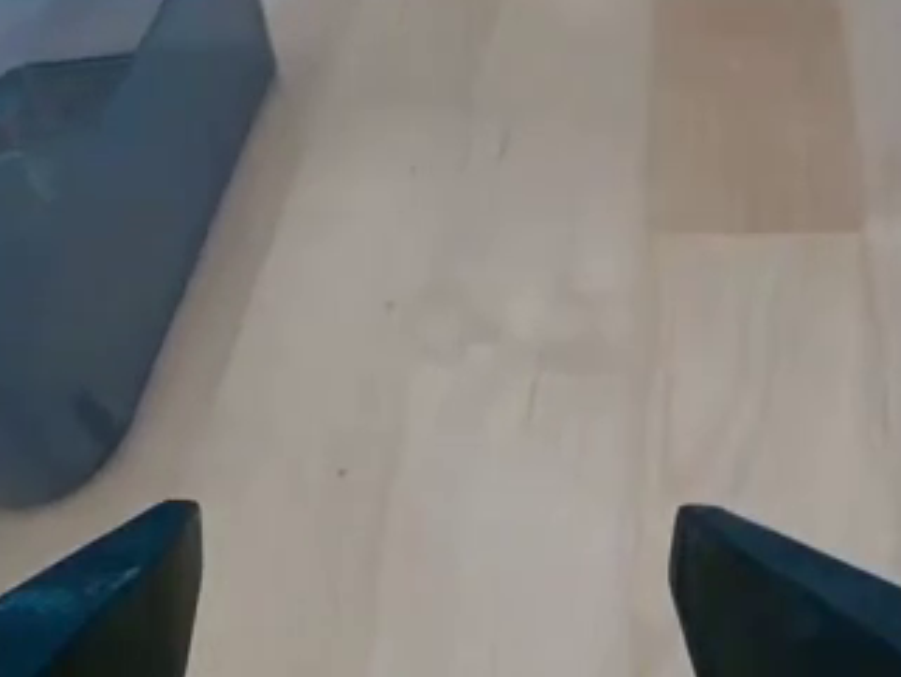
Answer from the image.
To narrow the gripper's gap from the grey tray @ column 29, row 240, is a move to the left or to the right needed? Left.
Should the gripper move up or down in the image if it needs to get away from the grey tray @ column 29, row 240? Down.
